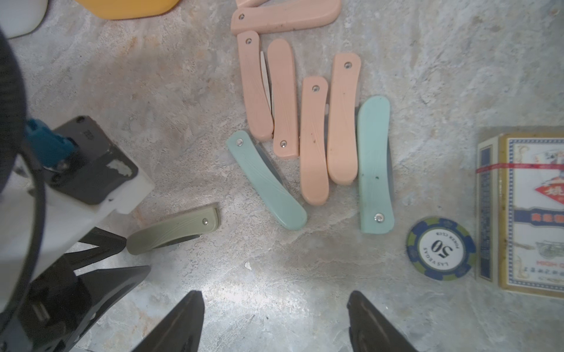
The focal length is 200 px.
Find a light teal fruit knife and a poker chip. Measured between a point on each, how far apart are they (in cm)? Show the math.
Light teal fruit knife: pixel (263, 176), depth ≈ 16.8 cm
Poker chip: pixel (441, 247), depth ≈ 13.6 cm
Difference in the image plane ≈ 13.4 cm
Depth difference = 16.8 - 13.6 = 3.2 cm
Total distance = √(difference in the image plane² + depth difference²) = √(13.4² + 3.2²) = 13.8 cm
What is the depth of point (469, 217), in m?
0.136
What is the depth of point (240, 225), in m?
0.178
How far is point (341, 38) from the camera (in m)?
0.172
